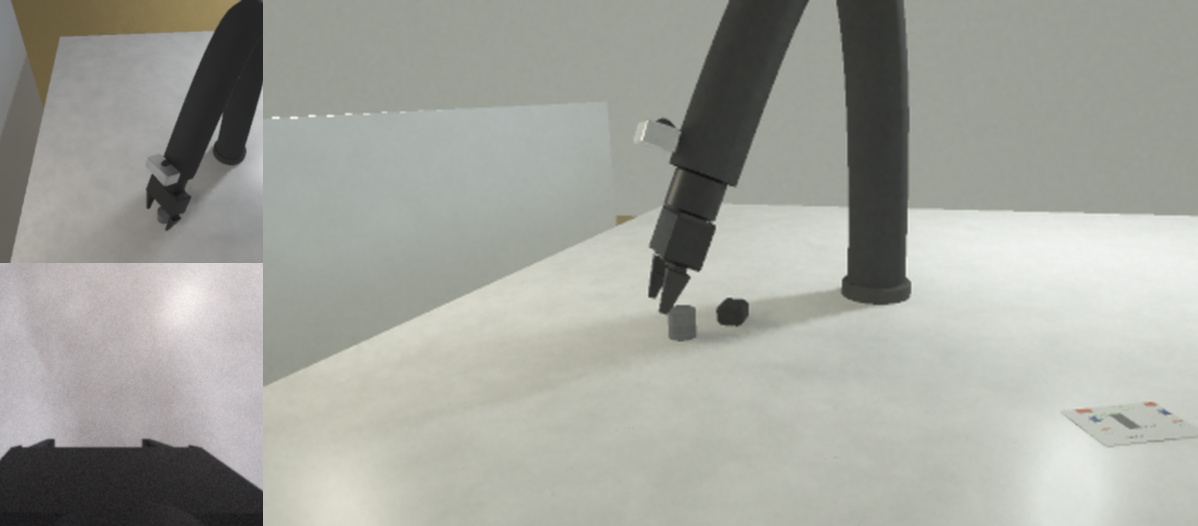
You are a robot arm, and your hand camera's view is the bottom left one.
| measured depth of point (129, 279) | 257 millimeters |
| direct distance point (28, 412)–point (203, 303) | 237 millimeters |
| point (107, 352) distance to camera | 226 millimeters |
